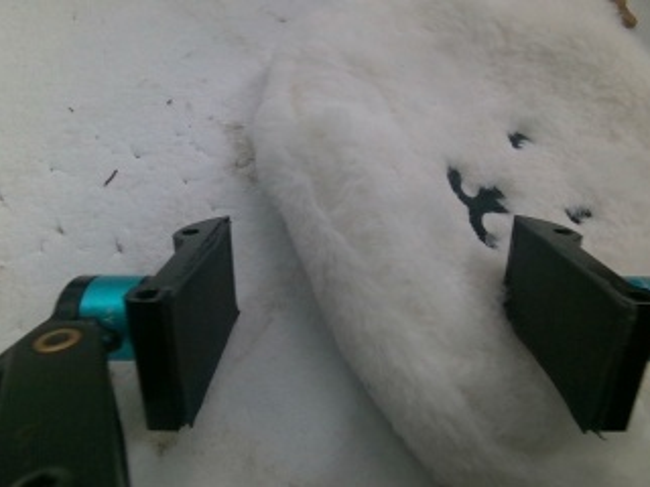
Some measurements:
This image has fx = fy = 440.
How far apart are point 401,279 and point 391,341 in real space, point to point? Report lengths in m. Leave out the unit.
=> 0.014
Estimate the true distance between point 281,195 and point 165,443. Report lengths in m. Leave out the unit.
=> 0.057
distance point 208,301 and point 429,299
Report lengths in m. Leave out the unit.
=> 0.046
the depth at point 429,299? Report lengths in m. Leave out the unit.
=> 0.094
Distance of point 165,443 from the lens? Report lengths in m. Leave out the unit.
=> 0.090
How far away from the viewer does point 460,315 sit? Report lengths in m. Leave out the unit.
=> 0.094
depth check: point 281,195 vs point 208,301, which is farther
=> point 281,195
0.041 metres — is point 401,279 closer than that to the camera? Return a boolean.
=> False
